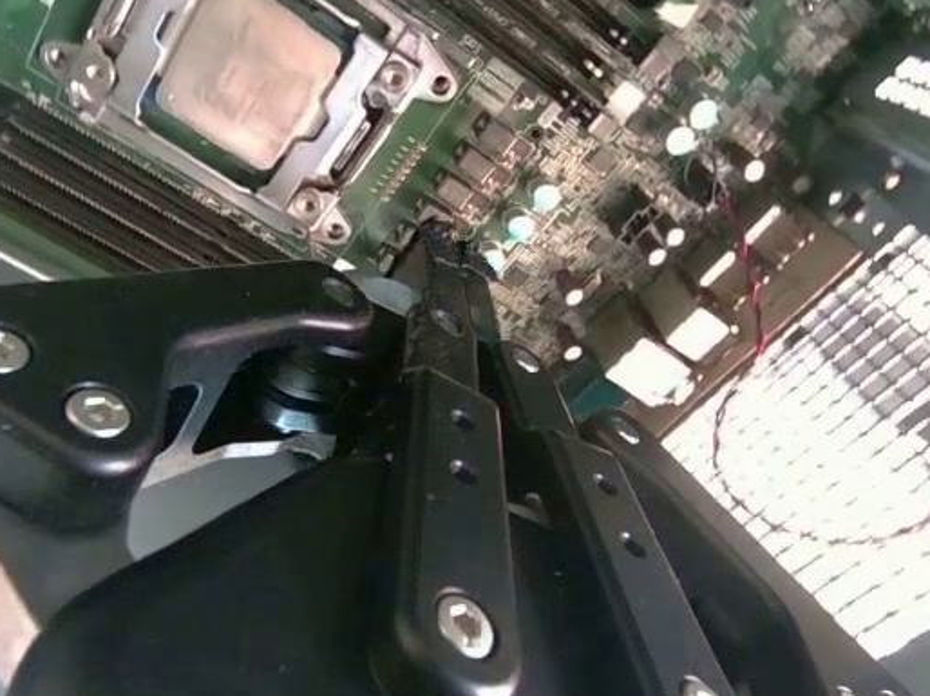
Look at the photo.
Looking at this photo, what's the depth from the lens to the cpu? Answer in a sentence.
I'd estimate 19.6 cm.

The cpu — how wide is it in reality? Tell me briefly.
4.4 cm wide.

